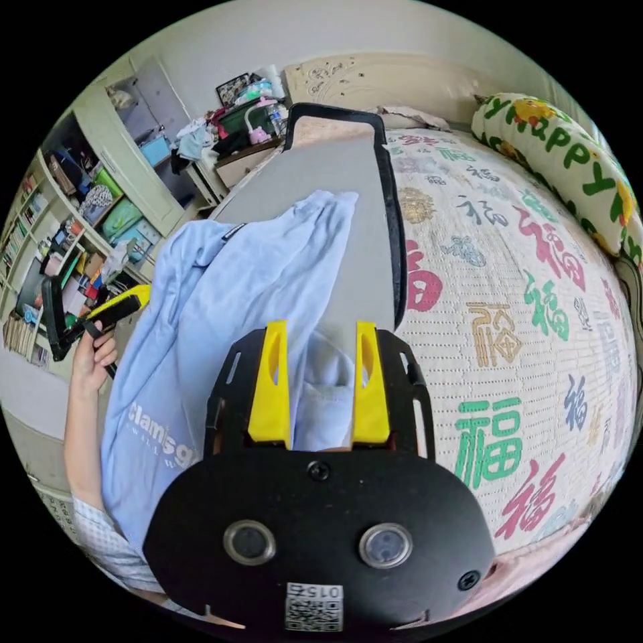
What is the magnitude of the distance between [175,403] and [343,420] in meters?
0.234

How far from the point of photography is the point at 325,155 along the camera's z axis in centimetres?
51.6

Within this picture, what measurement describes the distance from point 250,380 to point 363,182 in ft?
1.538

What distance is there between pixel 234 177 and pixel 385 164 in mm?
1223

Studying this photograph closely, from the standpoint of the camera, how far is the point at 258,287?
24.8cm

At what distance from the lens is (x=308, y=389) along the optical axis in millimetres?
175

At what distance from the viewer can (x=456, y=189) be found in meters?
0.304

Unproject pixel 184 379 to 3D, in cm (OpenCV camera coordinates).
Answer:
(-19.2, 7.4, 21.4)

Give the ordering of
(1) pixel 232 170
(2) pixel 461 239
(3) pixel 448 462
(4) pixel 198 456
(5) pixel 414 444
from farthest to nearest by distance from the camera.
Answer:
1. (1) pixel 232 170
2. (2) pixel 461 239
3. (4) pixel 198 456
4. (3) pixel 448 462
5. (5) pixel 414 444

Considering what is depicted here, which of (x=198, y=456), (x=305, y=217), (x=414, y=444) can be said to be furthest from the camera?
(x=305, y=217)

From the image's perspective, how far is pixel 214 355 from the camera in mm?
220

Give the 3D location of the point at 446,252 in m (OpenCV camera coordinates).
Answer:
(0.184, -0.108, 0.234)

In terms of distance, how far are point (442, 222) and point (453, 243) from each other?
5.8 cm

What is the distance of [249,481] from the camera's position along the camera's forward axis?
0.040 metres

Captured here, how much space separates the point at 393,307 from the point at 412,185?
0.349 m

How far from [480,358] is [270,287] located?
0.900 feet

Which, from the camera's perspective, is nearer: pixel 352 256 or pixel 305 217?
pixel 352 256

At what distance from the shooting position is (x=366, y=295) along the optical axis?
22.3cm

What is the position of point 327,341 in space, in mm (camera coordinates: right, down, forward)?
(4, 16, 195)

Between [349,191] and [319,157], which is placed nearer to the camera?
[349,191]

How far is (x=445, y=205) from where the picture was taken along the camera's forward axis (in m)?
0.283

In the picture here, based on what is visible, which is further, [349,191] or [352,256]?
[349,191]

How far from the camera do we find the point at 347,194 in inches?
13.22
